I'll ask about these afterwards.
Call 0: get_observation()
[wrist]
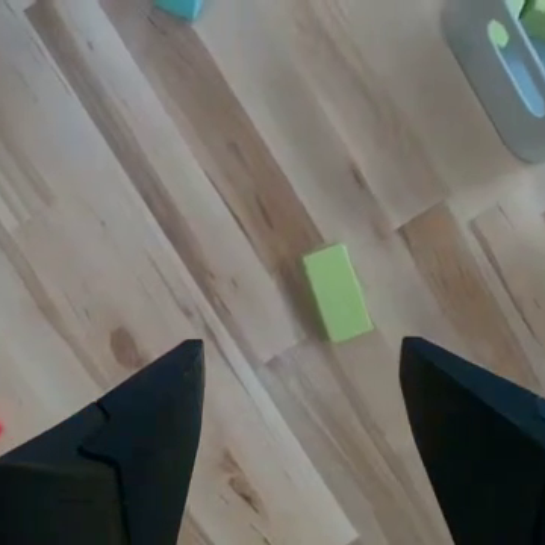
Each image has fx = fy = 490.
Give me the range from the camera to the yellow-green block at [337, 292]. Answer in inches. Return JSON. {"answer_in": 12.6}
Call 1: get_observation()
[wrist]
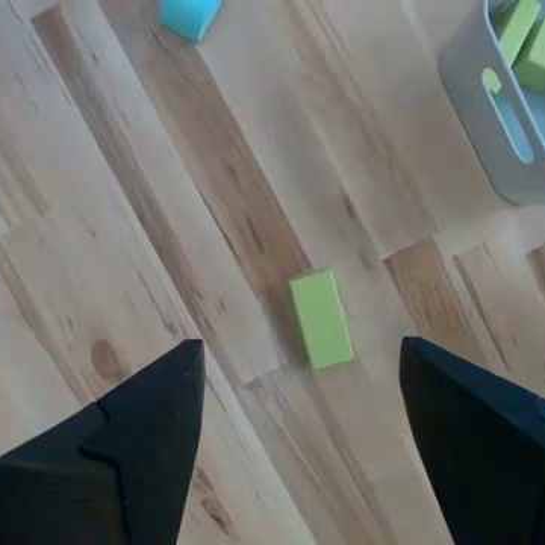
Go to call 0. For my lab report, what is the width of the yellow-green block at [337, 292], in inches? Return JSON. {"answer_in": 1.2}
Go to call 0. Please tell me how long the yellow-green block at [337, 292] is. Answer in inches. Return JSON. {"answer_in": 2.4}
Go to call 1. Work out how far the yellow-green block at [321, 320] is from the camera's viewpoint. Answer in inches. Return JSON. {"answer_in": 12.7}
